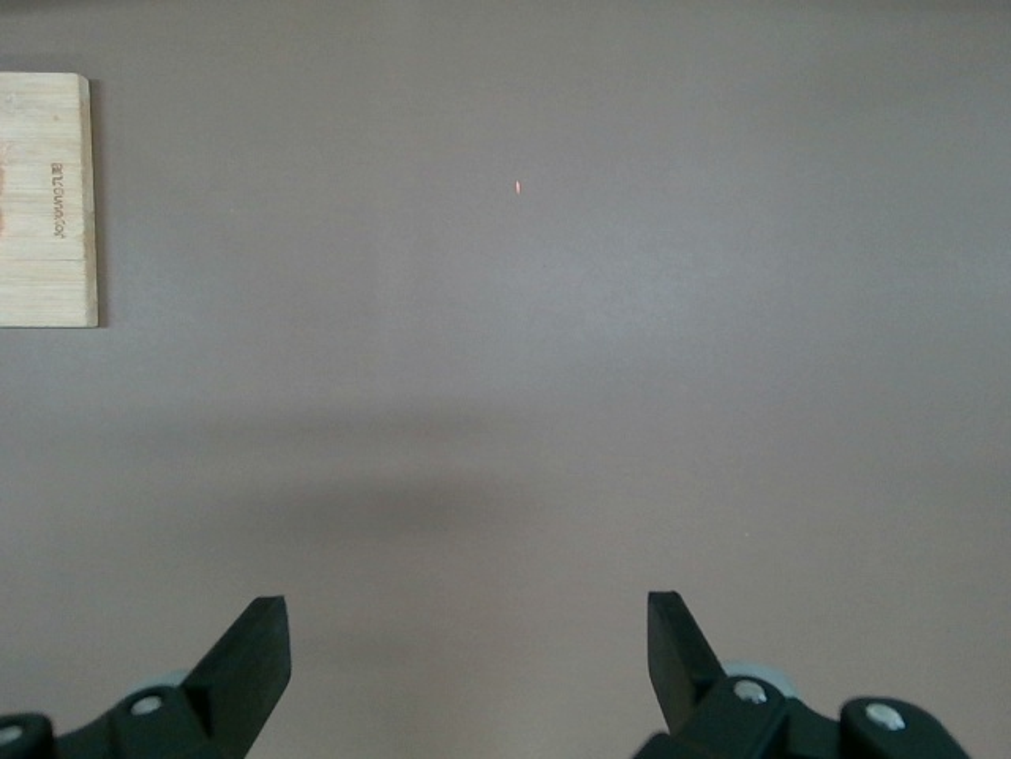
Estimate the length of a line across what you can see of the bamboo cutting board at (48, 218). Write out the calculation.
Physical span ~ 24.1 cm
Edges: (48, 73), (48, 326)
Apparent span = 326 - 73 = 253 px
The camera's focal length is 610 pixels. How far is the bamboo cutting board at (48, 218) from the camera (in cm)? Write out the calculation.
Depth = focal length * physical span / apparent span = 610 * 24.1 / 253 = 58.1 cm
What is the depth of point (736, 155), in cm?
59.2
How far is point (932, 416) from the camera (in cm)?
60.6
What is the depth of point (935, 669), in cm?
62.2
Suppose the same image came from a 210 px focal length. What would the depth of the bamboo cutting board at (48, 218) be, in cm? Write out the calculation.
Depth = focal length * physical span / apparent span = 210 * 24.1 / 253 = 20.0 cm
